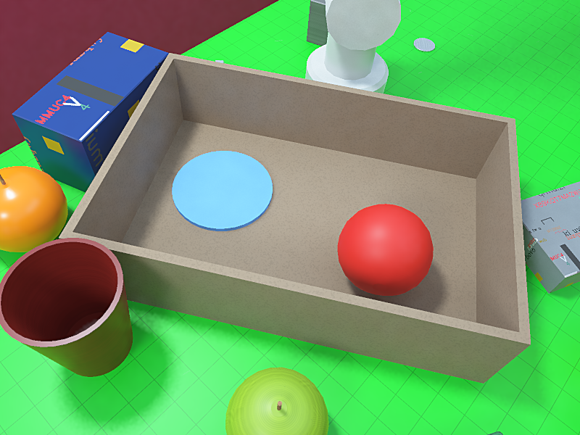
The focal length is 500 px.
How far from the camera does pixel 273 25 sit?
1.953 feet

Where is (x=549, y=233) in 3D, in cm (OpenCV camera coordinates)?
(21.0, 1.3, 40.3)

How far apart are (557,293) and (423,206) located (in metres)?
0.129

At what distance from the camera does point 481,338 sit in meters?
0.303

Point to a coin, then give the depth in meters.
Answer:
(424, 45), 0.586 meters

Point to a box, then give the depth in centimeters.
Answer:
(88, 108), 39.1 centimeters

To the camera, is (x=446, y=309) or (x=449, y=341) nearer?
(x=449, y=341)

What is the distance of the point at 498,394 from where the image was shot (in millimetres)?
352

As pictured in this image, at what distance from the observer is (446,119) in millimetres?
419

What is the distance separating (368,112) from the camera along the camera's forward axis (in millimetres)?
431

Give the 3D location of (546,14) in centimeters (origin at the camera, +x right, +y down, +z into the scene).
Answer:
(33.3, -26.4, 64.4)

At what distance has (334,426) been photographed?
0.333 metres

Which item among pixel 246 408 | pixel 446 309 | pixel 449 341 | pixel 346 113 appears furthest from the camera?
pixel 346 113

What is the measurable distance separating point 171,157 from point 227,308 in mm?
175

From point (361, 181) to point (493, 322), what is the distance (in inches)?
6.75

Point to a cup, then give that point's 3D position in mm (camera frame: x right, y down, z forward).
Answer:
[69,305], at (-154, 62, 347)

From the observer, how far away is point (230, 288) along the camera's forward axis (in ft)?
1.062

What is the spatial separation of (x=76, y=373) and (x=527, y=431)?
30.9 cm

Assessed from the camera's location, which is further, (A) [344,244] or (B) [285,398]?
(A) [344,244]

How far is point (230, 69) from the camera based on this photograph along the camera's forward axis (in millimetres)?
427

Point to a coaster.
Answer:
[222, 191]
